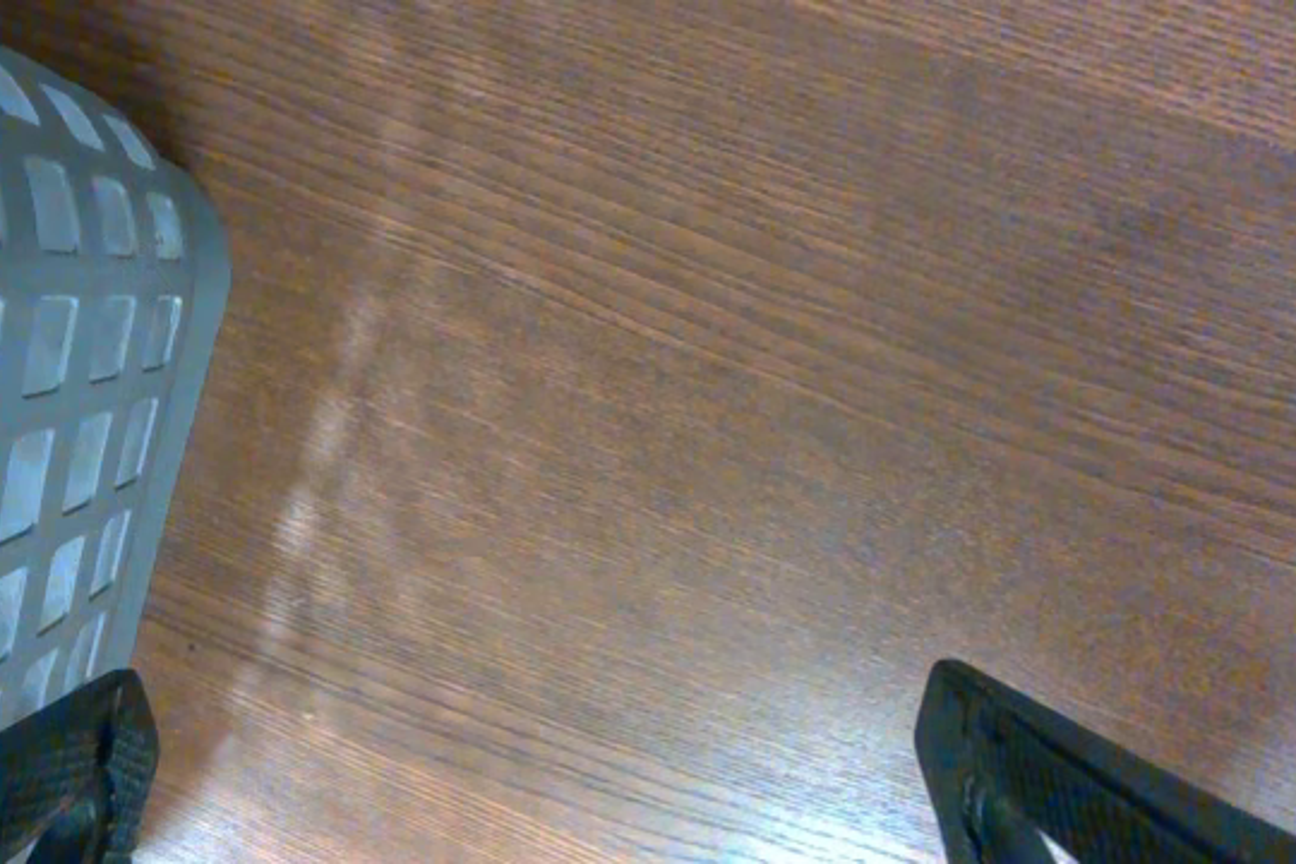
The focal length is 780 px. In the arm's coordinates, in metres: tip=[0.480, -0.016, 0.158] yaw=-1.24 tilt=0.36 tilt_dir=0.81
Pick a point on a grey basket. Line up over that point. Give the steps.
Grey basket: pixel (3, 274)
Going straight down, the gripper lands at: (622, 469)
Gap right in the image ≈ -0.116 m
Gap up in the image ≈ 0.056 m
Image right, in the arm's axes = (cos(yaw), sin(yaw)) = (cos(-1.24), sin(-1.24)) = (0.325, -0.946)
Image up, in the arm's axes = (-sin(yaw), cos(yaw)) = (0.946, 0.325)
Move = gap right · image right + gap up · image up = -0.116 · (0.325, -0.946) + 0.056 · (0.946, 0.325) = (0.015, 0.128) m
Goal = tip + move = (0.480, -0.016) + (0.015, 0.128) = (0.495, 0.112) m
Distance to move = √(0.015² + 0.128²) = 0.129 m
Lined up before moving (within 0.02 m)? 0.129 ≥ 0.02, so no
